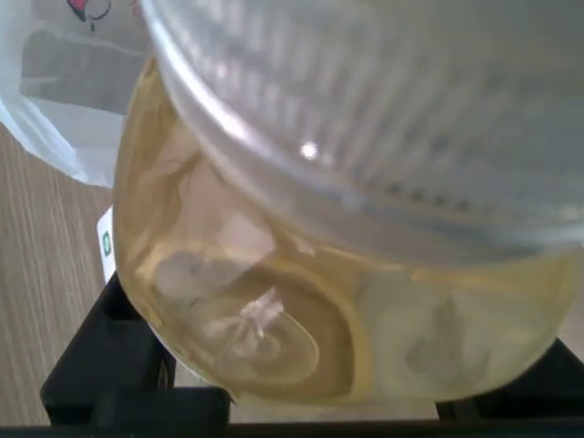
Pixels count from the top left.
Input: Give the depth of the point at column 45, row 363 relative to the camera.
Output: 0.266 m
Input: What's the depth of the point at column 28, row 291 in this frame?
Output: 0.274 m
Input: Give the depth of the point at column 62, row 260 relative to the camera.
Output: 0.295 m
